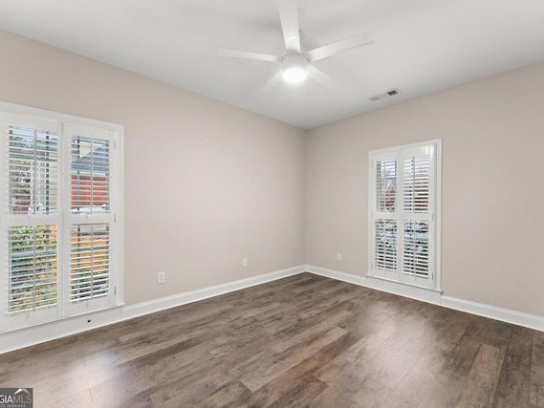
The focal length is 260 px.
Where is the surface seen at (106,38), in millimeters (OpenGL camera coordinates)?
(-1475, 1482, -2396)

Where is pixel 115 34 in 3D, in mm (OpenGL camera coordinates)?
(-1369, 1485, -2345)

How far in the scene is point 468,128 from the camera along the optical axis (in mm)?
3061

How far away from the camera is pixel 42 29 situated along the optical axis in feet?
7.47

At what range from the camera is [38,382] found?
1880 mm

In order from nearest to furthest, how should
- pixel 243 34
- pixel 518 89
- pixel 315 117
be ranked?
pixel 243 34, pixel 518 89, pixel 315 117

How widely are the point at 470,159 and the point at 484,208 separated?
0.60 m

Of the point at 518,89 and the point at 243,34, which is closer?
the point at 243,34

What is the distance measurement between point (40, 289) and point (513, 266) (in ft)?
15.3

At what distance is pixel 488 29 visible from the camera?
2.13m

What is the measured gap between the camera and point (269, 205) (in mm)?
4428

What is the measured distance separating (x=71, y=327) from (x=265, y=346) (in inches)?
74.3

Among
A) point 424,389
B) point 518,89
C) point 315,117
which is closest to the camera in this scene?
point 424,389

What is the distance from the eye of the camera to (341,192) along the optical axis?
4.43 m

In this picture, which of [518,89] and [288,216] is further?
[288,216]

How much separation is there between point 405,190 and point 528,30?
1.95 m

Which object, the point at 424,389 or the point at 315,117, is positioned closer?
the point at 424,389

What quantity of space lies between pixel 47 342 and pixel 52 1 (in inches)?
110

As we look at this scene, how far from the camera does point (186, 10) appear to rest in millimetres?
2043

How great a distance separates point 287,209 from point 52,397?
3630 mm

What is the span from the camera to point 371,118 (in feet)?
13.2

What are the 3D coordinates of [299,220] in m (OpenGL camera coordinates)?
(0.54, -0.31, -4.96)

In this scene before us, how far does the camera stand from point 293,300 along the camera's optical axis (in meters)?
3.46
